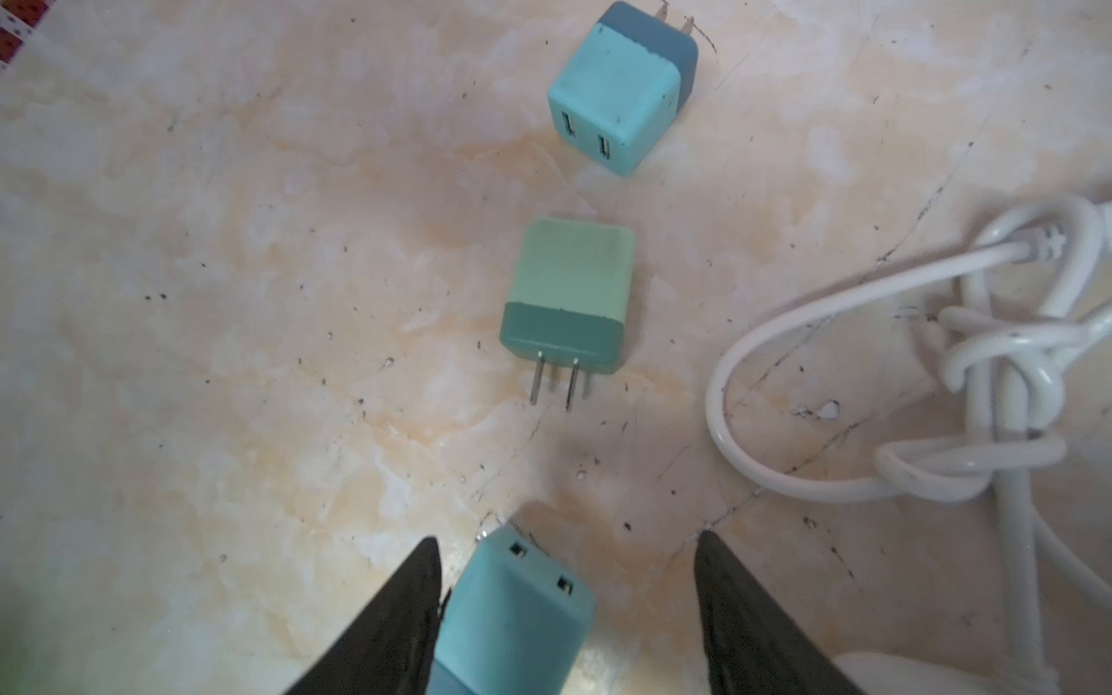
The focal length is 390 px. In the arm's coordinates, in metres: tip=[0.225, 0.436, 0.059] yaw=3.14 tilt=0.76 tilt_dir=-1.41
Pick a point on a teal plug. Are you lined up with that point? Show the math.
Teal plug: pixel (619, 92)
Where the gripper would land, going straight down: (579, 528)
Gap right in the image ≈ 0.021 m
Gap up in the image ≈ 0.144 m
Image right, in the arm's axes = (cos(yaw), sin(yaw)) = (cos(3.14), sin(3.14)) = (-1.000, 0.002)
Image up, in the arm's axes = (-sin(yaw), cos(yaw)) = (-0.002, -1.000)
Move = gap right * image right + gap up * image up = 0.021 * (-1.000, 0.002) + 0.144 * (-0.002, -1.000) = (-0.021, -0.144) m
Goal = tip + move = (0.225, 0.436) + (-0.021, -0.144) = (0.204, 0.292) m
Length of the move = sqrt((-0.021)^2 + (-0.144)^2) = 0.146 m
Lined up (within 0.02 m)? 0.146 >= 0.02, so no
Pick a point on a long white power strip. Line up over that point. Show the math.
Long white power strip: pixel (944, 469)
Where the gripper would land, going straight down: (579, 528)
Gap right in the image ≈ 0.103 m
Gap up in the image ≈ 0.019 m
Image right, in the arm's axes = (cos(yaw), sin(yaw)) = (cos(3.14), sin(3.14)) = (-1.000, 0.002)
Image up, in the arm's axes = (-sin(yaw), cos(yaw)) = (-0.002, -1.000)
Move = gap right * image right + gap up * image up = 0.103 * (-1.000, 0.002) + 0.019 * (-0.002, -1.000) = (-0.103, -0.019) m
Goal = tip + move = (0.225, 0.436) + (-0.103, -0.019) = (0.122, 0.417) m
Length of the move = sqrt((-0.103)^2 + (-0.019)^2) = 0.105 m
Already lined up (within 0.02 m)? 0.105 >= 0.02, so no
